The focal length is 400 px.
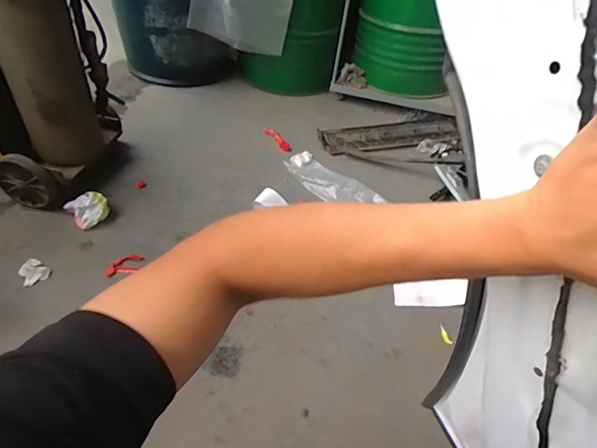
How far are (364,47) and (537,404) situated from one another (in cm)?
218.0

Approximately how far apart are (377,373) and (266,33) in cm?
148.1

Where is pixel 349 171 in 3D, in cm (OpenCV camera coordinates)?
(22.3, -22.9, 172.9)

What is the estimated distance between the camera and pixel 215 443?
0.908 metres

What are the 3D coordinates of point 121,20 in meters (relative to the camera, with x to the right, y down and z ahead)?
(-0.818, -0.945, 1.845)

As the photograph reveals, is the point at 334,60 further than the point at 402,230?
Yes

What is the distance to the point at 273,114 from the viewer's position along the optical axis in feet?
6.110

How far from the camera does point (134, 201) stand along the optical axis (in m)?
1.388

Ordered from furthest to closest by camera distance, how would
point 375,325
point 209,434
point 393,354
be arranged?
point 375,325 → point 393,354 → point 209,434

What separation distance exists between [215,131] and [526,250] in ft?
5.785

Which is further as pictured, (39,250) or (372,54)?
(372,54)

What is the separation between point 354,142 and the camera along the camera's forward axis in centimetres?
179.4

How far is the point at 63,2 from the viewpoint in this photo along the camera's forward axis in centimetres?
118.1

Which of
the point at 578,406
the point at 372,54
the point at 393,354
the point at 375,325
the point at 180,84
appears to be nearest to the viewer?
the point at 578,406

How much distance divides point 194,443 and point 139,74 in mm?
1760

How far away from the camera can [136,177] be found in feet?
4.860

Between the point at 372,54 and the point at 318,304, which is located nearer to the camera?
the point at 318,304

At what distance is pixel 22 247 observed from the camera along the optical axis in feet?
3.943

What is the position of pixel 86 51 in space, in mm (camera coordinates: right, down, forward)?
(-670, -545, 1258)

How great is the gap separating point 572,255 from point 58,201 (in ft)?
4.781

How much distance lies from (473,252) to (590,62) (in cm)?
12.8

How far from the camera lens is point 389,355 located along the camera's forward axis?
3.548 feet

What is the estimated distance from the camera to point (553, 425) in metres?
0.312
